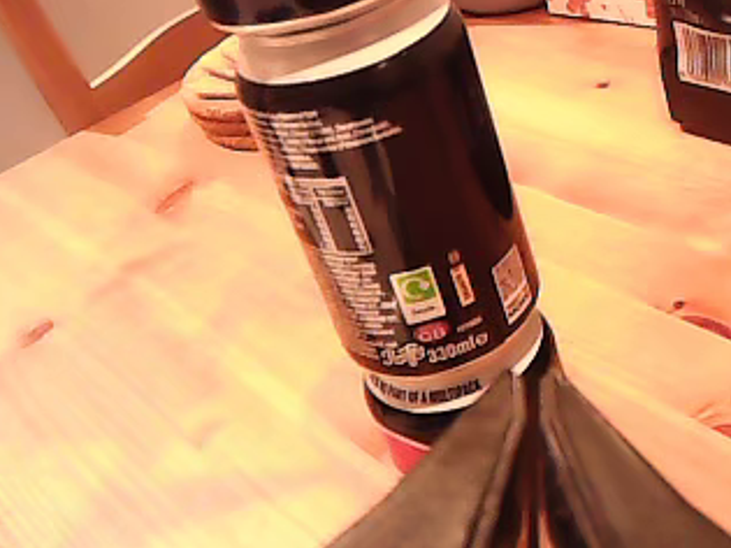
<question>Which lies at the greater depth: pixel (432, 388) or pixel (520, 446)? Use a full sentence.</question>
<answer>Seen from the camera, of pixel (432, 388) and pixel (520, 446) the further one is pixel (432, 388).</answer>
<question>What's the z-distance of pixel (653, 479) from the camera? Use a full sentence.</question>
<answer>The range from the camera to pixel (653, 479) is 9.9 cm.</answer>
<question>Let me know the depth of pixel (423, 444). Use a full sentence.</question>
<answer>Along the camera's viewing axis, pixel (423, 444) is 31.9 cm out.</answer>
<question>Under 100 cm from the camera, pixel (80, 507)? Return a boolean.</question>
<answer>True</answer>
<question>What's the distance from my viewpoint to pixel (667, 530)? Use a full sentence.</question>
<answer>The z-distance from the camera to pixel (667, 530) is 9.0 cm.</answer>
